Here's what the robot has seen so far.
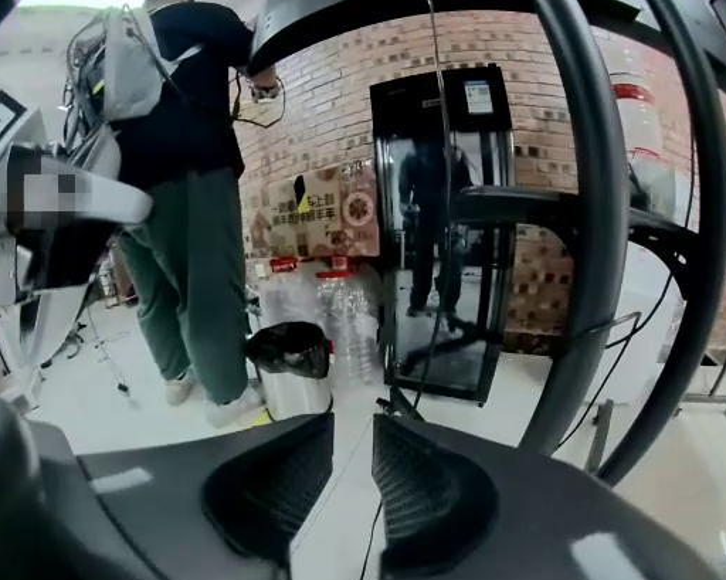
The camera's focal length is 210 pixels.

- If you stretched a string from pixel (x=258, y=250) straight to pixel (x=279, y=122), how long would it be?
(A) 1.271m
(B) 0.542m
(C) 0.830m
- (C)
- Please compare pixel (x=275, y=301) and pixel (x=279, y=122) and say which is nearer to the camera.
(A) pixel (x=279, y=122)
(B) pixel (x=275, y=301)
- (B)
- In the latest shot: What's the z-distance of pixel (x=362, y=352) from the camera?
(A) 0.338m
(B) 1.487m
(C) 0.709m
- (C)
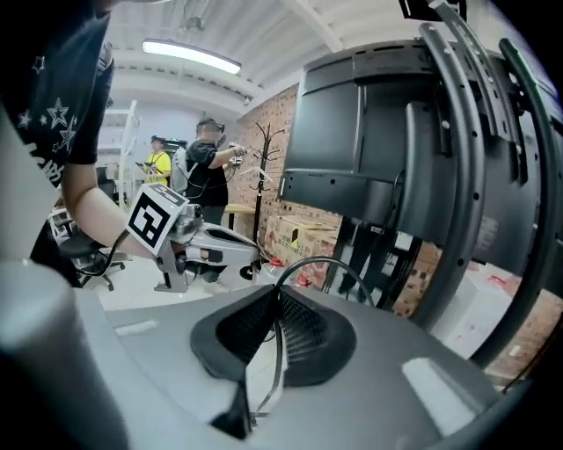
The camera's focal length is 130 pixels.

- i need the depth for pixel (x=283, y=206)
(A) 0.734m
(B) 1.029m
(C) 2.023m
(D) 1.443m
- (D)
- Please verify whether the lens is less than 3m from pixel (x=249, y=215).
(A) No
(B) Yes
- (B)
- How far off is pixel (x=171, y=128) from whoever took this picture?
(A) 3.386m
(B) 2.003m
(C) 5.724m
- (A)
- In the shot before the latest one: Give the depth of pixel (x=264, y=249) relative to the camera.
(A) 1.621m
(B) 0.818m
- (B)
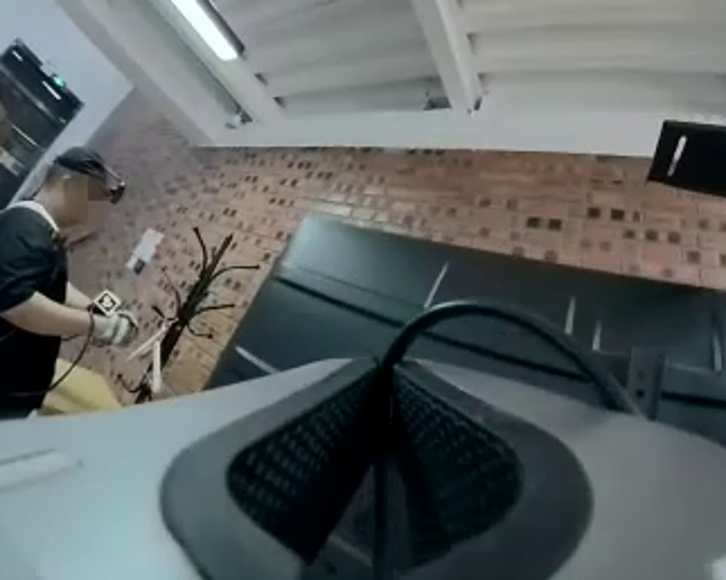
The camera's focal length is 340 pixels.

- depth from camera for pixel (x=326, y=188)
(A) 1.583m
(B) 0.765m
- (A)
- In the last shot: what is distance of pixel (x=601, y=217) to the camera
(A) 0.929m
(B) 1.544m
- (A)
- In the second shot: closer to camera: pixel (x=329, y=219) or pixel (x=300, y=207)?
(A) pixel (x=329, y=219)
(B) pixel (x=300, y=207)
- (A)
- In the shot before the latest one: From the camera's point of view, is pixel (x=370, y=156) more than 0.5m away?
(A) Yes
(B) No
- (B)
